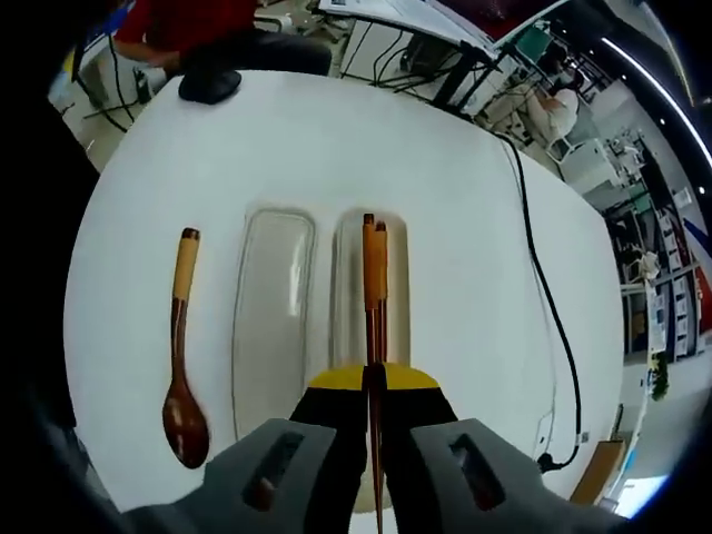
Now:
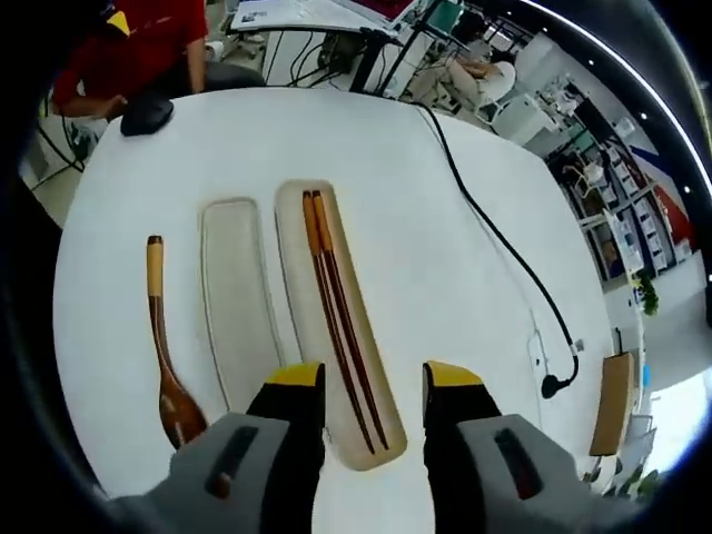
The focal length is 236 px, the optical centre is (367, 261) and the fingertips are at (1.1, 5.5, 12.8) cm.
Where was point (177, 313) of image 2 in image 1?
[200, 324]
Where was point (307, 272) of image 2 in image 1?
[356, 319]
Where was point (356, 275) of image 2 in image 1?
[410, 335]
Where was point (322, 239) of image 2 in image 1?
[376, 283]
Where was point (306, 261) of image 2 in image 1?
[357, 307]
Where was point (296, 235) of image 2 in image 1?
[352, 273]
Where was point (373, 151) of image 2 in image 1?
[450, 186]
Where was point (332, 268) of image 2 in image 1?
[381, 320]
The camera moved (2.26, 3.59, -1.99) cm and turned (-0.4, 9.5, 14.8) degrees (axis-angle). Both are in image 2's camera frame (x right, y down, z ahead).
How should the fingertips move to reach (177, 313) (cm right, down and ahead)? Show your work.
In image 1: (200, 324)
Lens distortion: too large to triangulate
Depth by eye ~ 13.4 cm
Right of the camera ~ -14.6 cm
Down from the camera ~ 4.0 cm
From the fingertips = (right, down, depth) - fingertips = (-14.6, 4.0, 13.4) - (1.1, 5.5, 12.8) = (-15.7, -1.5, 0.6) cm
Between the fingers? no
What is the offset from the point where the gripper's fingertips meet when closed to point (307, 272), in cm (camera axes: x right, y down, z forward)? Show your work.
In image 1: (356, 319)
Lens distortion: small
Corrected for the turn = (356, 319) rotated by (0.4, -9.5, -14.8) degrees = (332, 324)
Shift in y = 324 - 272 = 52 px
Pixels from centre = 324 - 261 = 63 px
Depth = (focal length * move down - pixels from centre * move ahead) / shift = (236 * 3.59 - 63 * (-1.99)) / 52 = (847.24 - (-125.37)) / 52 = 972.61 / 52 = 18.7 cm
Right of the camera = (x - centre x) * depth / focal length = (307 - 367) * 18.7 / 236 = -4.8 cm
Down from the camera = (y - centre y) * depth / focal length = (272 - 261) * 18.7 / 236 = 0.9 cm
From the fingertips = (right, down, depth) - fingertips = (-4.8, 0.9, 18.7) - (1.1, 5.5, 12.8) = (-5.9, -4.6, 5.9) cm
Between the fingers? no
